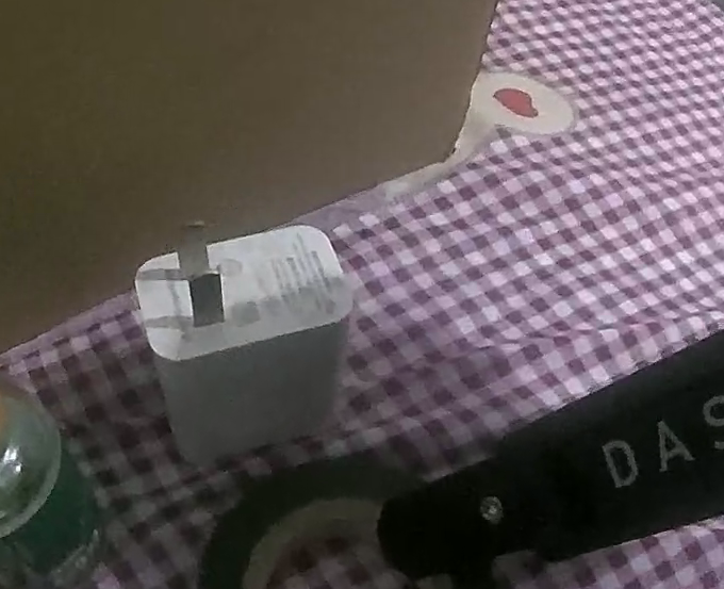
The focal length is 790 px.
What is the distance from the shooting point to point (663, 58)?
0.300 m

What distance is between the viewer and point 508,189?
0.240m

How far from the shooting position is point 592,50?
29.5cm

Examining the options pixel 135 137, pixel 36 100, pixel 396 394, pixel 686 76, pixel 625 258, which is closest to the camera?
pixel 36 100

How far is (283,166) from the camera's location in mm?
205

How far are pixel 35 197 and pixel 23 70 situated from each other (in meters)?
0.034

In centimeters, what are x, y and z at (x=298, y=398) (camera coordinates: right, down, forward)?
(-1.4, 2.2, 17.0)

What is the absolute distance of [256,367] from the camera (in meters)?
0.156

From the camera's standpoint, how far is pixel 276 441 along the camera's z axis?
0.597 feet

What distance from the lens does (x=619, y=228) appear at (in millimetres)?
239

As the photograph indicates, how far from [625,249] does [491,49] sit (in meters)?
0.097

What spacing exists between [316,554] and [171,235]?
0.088 meters

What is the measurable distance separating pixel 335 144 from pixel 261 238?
0.055 meters

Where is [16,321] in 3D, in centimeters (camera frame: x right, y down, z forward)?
(-8.6, 0.4, 18.7)

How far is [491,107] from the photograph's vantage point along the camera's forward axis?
264mm

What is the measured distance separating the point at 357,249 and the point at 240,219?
0.109 ft

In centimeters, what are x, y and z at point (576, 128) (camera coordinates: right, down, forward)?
(7.3, -5.9, 26.4)

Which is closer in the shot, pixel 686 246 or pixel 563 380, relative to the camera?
pixel 563 380

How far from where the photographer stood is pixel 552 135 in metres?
0.260

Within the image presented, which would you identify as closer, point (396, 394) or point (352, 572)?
point (352, 572)

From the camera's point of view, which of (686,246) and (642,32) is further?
(642,32)

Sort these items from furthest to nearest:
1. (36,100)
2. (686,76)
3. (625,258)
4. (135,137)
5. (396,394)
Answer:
(686,76), (625,258), (396,394), (135,137), (36,100)

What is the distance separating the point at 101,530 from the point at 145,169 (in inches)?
3.21
